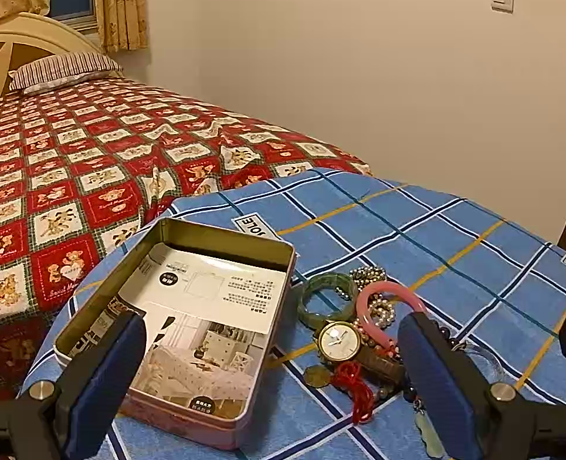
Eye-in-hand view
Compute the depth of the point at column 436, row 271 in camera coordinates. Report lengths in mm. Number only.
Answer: 391
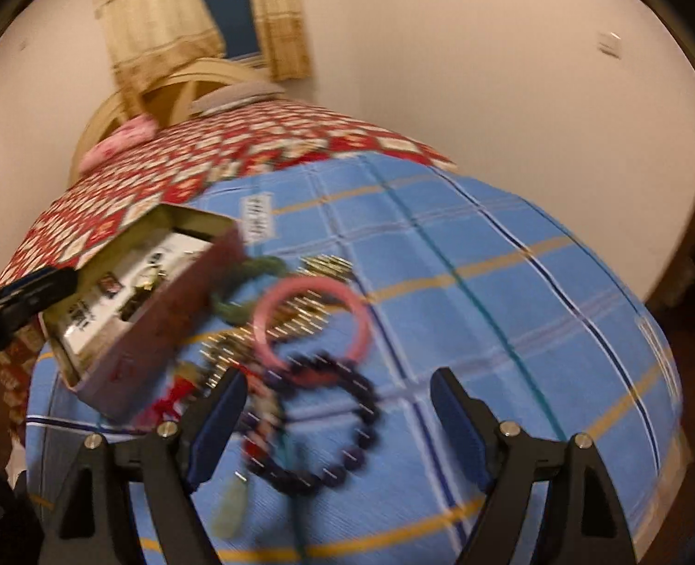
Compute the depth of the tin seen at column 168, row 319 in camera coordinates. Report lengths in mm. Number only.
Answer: 183
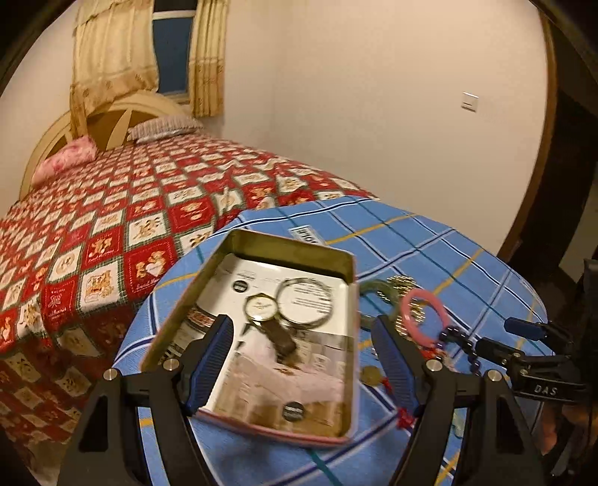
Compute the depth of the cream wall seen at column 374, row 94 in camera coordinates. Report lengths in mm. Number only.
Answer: 1141
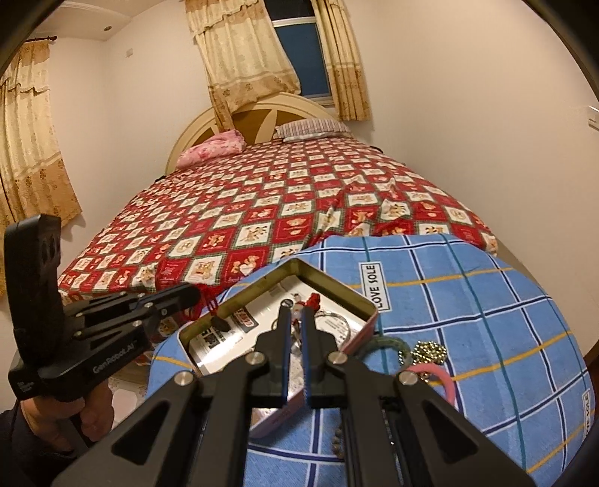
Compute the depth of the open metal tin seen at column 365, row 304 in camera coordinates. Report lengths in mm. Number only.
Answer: 262
